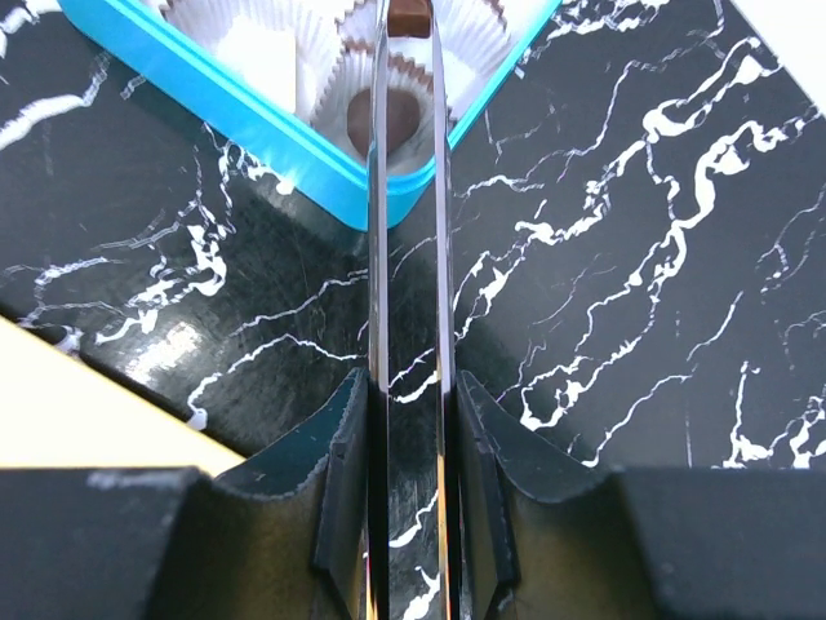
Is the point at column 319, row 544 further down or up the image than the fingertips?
down
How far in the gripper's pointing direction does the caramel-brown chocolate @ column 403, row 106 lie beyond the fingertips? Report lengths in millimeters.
around 128 millimeters
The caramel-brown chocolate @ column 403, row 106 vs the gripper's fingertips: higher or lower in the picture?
higher
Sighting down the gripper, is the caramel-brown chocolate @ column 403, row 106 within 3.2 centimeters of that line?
yes
